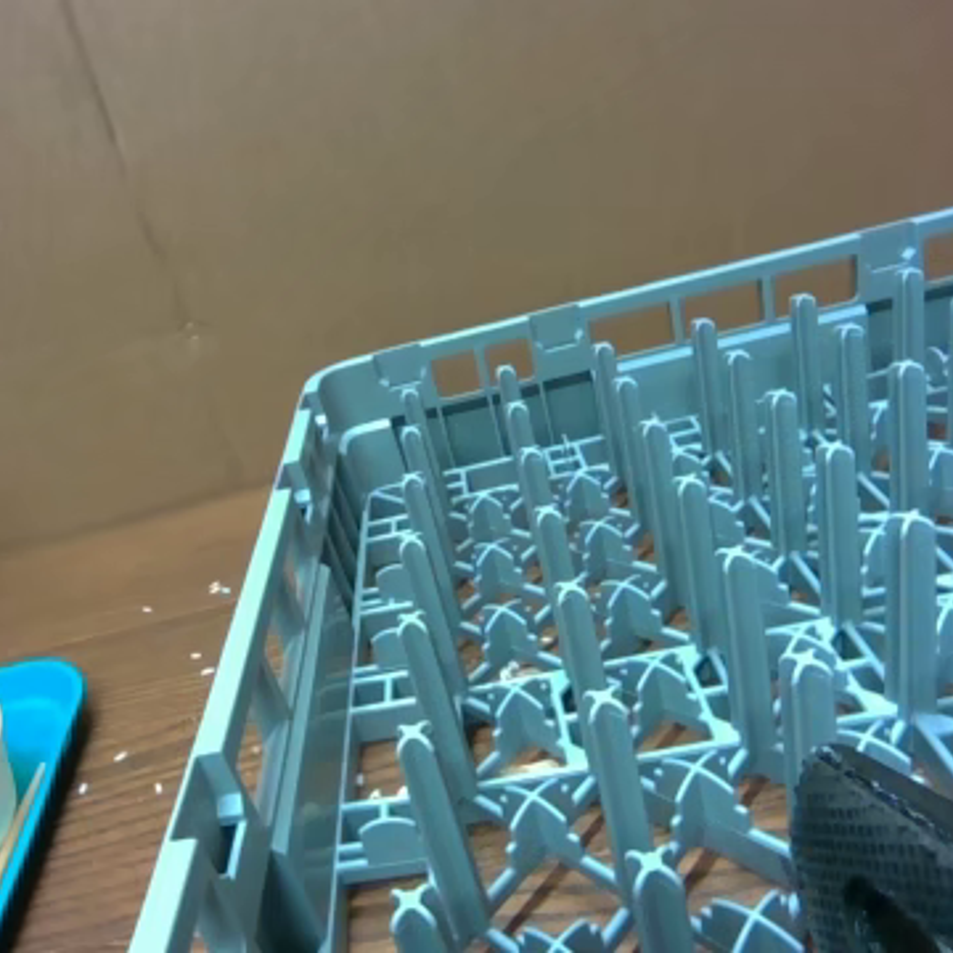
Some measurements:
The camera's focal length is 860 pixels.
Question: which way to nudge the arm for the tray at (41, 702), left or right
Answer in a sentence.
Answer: From the hand's current position, the tray at (41, 702) is to the left.

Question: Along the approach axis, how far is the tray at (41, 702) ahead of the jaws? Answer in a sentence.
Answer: The forward offset of the tray at (41, 702) from the gripper's fingertips along the tool axis is 292mm.

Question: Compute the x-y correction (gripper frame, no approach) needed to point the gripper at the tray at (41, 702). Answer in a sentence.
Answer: Aligning the claw with the tray at (41, 702) in the end effector's frame takes 184mm left and 231mm down.

